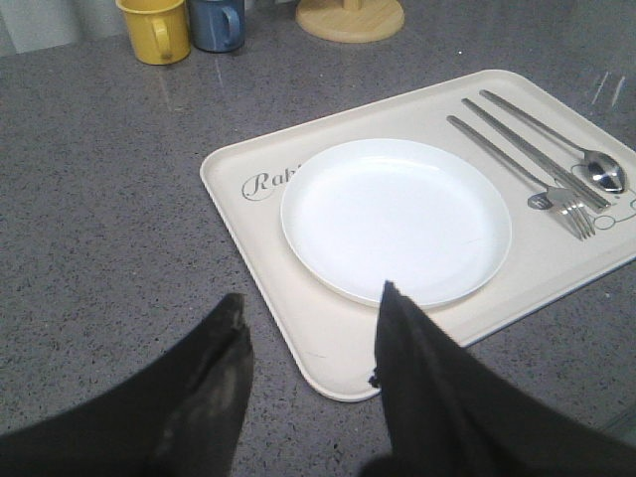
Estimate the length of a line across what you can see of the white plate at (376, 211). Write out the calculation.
Real span: about 18.2 cm
Edges: (282, 218), (510, 226)
Apparent span = sqrt((510 - 282)^2 + (226 - 218)^2) = 228 px
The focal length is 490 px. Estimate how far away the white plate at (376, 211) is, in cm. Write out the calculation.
Depth = focal length * real span / apparent span = 490 * 18.2 / 228 = 39.1 cm
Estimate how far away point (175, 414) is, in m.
0.070
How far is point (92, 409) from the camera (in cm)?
7.0
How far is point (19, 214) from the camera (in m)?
0.411
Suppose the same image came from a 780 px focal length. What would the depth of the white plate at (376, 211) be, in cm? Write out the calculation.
Depth = focal length * real span / apparent span = 780 * 18.2 / 228 = 62.3 cm
